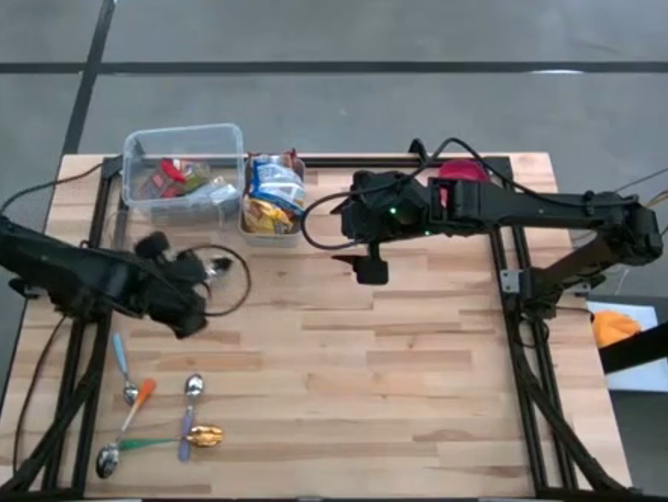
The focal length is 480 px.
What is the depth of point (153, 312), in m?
0.702
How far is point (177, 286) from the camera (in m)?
0.783
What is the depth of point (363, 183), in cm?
78.9
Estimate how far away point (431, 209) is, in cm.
67.3
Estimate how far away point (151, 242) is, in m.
0.823
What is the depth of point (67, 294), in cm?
88.0
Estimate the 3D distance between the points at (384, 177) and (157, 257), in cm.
41.4
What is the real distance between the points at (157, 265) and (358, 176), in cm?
37.4
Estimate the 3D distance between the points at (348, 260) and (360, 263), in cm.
4.3
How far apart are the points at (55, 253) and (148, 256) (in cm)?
18.6
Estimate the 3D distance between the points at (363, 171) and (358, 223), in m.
0.110
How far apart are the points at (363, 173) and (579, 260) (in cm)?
38.0
